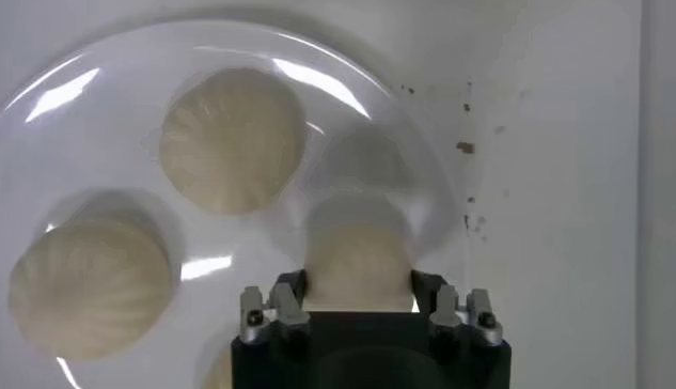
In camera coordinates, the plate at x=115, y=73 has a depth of 20cm.
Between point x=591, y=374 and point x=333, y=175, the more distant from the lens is point x=591, y=374.
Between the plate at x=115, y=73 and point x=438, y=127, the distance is 21cm.
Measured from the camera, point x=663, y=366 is 29cm away.
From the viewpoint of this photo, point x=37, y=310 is 20cm away.
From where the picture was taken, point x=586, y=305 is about 28cm away.
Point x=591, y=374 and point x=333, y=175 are 27cm apart.
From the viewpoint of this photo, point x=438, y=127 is 25cm away.
